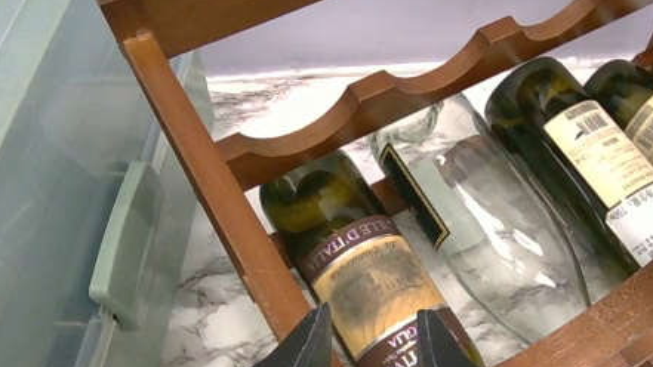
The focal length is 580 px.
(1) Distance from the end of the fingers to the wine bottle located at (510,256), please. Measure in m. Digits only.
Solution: 0.262
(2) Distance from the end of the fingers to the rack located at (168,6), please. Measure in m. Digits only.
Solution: 0.166
